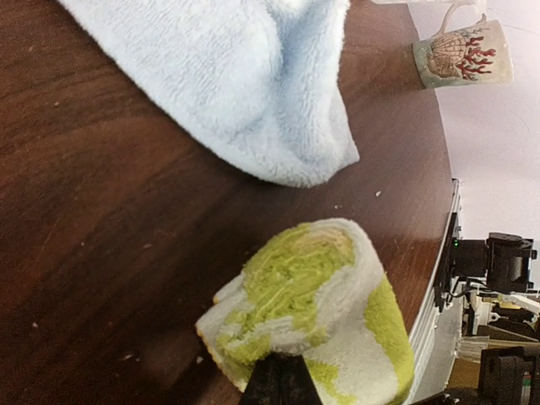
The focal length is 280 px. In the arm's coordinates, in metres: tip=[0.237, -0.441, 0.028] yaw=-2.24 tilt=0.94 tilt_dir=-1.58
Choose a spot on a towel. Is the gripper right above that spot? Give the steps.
Towel: pixel (314, 297)
Going straight down, the gripper lands at: (245, 344)
Error right in the image: about -0.001 m
Error up in the image: about 0.026 m
Image right, in the arm's axes = (cos(yaw), sin(yaw)) = (cos(-2.24), sin(-2.24)) = (-0.620, -0.784)
Image up, in the arm's axes = (-sin(yaw), cos(yaw)) = (0.784, -0.620)
Move = error right * image right + error up * image up = -0.001 * (-0.620, -0.784) + 0.026 * (0.784, -0.620) = (0.021, -0.015) m
Goal = tip + move = (0.237, -0.441) + (0.021, -0.015) = (0.258, -0.456) m
Length of the move = sqrt(0.021^2 + (-0.015)^2) = 0.026 m
Lined up (within 0.02 m)? 0.026 >= 0.02, so no
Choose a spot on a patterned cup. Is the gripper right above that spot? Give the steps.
Patterned cup: pixel (471, 55)
Going straight down, the gripper lands at: (245, 344)
Error right in the image: about 0.288 m
Error up in the image: about 0.275 m
Image right, in the arm's axes = (cos(yaw), sin(yaw)) = (cos(-2.24), sin(-2.24)) = (-0.620, -0.784)
Image up, in the arm's axes = (-sin(yaw), cos(yaw)) = (0.784, -0.620)
Move = error right * image right + error up * image up = 0.288 * (-0.620, -0.784) + 0.275 * (0.784, -0.620) = (0.037, -0.396) m
Goal = tip + move = (0.237, -0.441) + (0.037, -0.396) = (0.274, -0.837) m
Length of the move = sqrt(0.037^2 + (-0.396)^2) = 0.398 m
Lined up (within 0.02 m)? 0.398 >= 0.02, so no
